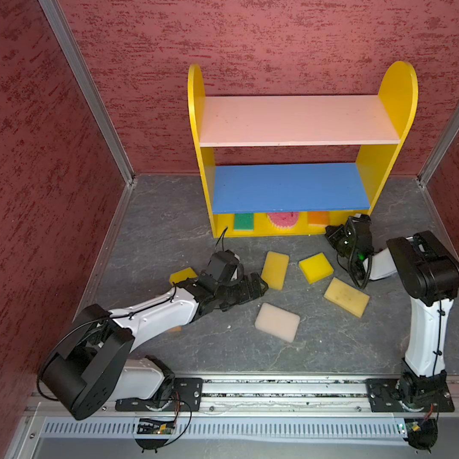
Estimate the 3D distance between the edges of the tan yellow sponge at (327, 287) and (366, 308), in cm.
12.3
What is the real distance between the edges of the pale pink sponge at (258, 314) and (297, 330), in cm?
11.5
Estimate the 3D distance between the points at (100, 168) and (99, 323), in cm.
73.4
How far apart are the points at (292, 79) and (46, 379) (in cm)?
90.7
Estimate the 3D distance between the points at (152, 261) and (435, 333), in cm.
79.8
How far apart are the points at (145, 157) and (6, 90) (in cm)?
54.4
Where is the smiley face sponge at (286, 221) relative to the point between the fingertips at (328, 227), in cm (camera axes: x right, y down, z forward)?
-14.6, -2.2, -2.7
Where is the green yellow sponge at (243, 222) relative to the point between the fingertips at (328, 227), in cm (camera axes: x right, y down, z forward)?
-29.2, -1.6, -0.3
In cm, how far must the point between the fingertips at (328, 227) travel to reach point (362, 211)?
13.3
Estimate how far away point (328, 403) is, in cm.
74.5
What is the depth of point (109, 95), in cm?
101.0
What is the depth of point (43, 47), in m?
0.793
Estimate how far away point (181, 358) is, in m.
0.807
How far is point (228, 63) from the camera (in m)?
0.917
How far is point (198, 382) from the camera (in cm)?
76.5
